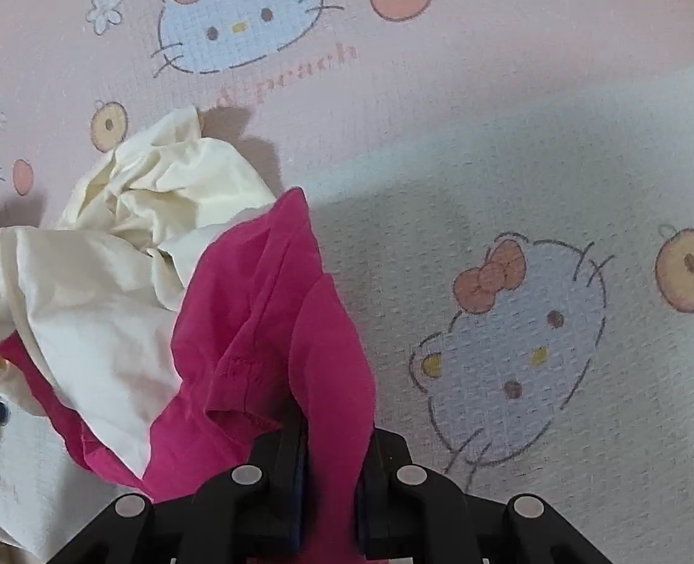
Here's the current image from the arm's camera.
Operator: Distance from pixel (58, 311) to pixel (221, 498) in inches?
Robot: 9.1
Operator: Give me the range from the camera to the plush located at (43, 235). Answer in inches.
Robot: not in the image
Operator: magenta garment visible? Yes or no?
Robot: yes
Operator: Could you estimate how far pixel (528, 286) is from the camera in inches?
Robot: 7.6
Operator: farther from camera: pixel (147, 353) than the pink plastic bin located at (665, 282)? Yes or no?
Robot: not in the image
